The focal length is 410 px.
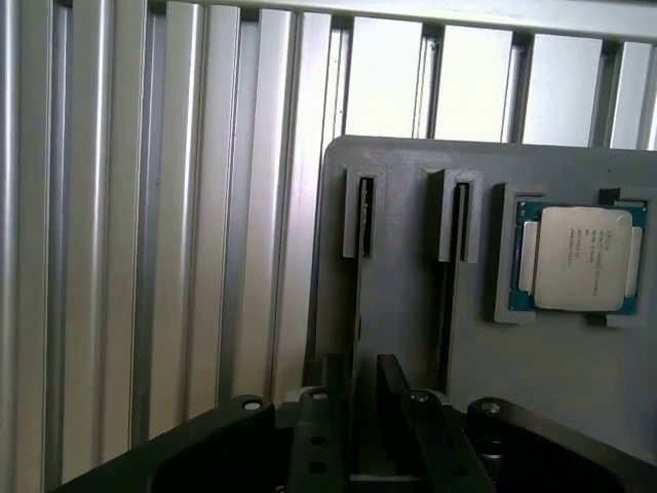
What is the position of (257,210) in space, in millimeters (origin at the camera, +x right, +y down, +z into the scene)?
(-32, -18, 181)

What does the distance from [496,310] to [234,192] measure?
124mm

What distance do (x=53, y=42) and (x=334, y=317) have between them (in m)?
0.173

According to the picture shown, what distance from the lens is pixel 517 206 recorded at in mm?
164

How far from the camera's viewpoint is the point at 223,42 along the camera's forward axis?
17.6 centimetres

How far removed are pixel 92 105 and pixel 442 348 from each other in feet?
0.612

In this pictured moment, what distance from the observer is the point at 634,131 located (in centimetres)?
18.0

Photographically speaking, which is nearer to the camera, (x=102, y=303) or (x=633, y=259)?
(x=633, y=259)

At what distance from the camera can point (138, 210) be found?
182 mm

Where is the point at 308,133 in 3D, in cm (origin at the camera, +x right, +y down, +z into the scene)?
(-0.8, -5.2, 17.8)

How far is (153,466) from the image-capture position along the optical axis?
7.6 centimetres

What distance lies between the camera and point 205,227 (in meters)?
0.182

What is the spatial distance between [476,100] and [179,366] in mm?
181

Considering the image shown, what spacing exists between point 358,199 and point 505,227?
0.061 m

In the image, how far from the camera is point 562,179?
0.173 meters

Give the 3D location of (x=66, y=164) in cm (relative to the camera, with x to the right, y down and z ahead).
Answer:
(-11.8, -3.9, 18.0)

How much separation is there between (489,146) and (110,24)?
6.82 inches

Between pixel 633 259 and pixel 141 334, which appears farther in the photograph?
pixel 141 334

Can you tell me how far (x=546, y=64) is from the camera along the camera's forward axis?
177mm

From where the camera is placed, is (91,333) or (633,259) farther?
(91,333)

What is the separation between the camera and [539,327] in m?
0.177
